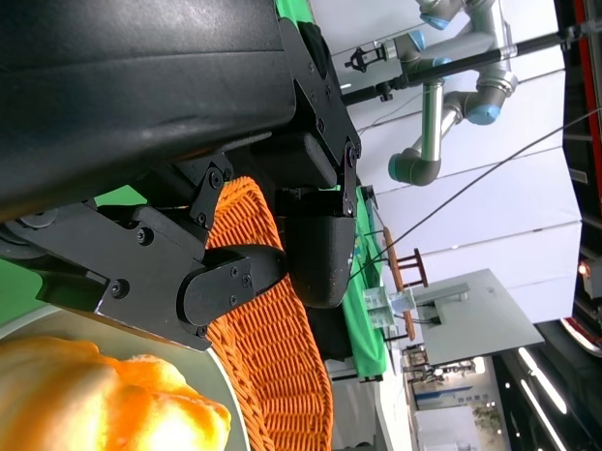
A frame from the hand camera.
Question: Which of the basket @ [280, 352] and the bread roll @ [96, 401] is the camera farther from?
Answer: The basket is further.

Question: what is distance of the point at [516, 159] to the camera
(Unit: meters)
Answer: The depth is 1.839 m.

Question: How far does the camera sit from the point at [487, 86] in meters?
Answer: The camera is 1.440 m from the point at [487, 86].

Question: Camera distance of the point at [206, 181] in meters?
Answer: The point at [206, 181] sits about 0.119 m away.

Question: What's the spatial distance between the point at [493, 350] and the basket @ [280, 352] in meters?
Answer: It's about 0.954 m.

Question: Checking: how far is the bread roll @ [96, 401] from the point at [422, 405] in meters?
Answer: About 5.598 m, straight-line.

